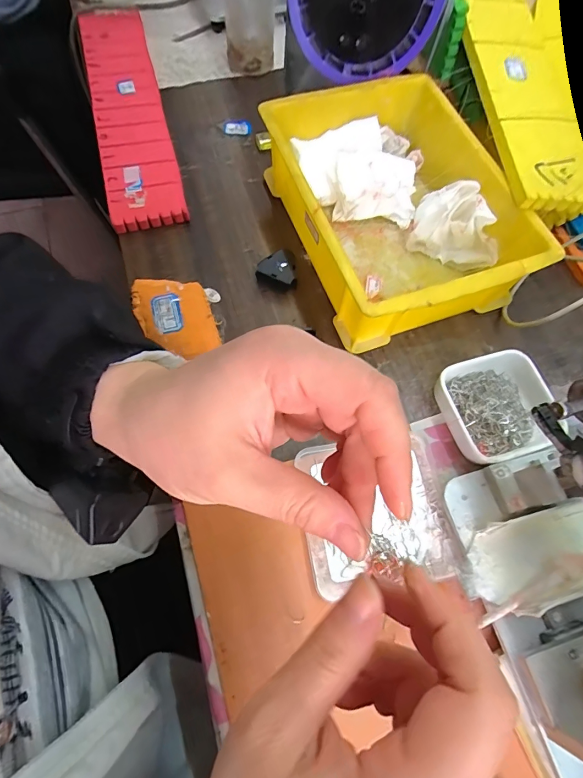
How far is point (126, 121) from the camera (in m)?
0.431
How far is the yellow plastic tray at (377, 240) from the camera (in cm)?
36.8
